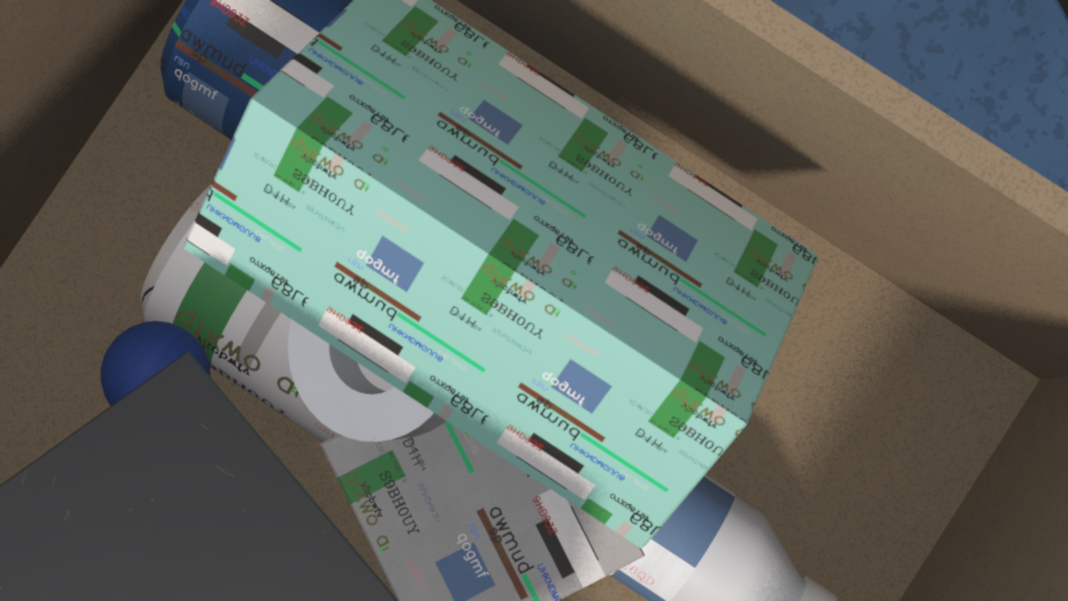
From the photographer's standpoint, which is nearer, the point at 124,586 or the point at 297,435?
the point at 124,586

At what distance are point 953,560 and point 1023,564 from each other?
0.086 meters

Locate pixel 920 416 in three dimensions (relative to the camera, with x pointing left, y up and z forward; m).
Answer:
(-0.157, -0.047, 0.730)

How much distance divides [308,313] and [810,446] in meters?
0.260

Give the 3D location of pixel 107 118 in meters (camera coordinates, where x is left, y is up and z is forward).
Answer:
(0.175, 0.074, 0.738)

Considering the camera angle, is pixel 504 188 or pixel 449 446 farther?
pixel 449 446

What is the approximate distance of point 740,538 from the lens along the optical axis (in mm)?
676

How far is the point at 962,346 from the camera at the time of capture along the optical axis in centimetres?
73.2

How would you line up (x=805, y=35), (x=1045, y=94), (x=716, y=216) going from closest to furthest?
(x=805, y=35) → (x=716, y=216) → (x=1045, y=94)

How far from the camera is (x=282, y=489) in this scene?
1.647 ft

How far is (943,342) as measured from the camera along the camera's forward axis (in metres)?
0.733

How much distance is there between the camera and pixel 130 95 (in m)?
0.739

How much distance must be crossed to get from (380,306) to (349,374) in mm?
82

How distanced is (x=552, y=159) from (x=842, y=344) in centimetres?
22.0

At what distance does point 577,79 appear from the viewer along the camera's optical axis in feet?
2.427

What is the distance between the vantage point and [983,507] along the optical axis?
2.272ft

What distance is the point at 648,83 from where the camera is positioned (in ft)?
2.186

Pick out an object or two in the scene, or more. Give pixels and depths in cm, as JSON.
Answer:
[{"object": "box", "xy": [505, 257], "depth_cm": 51.7}]
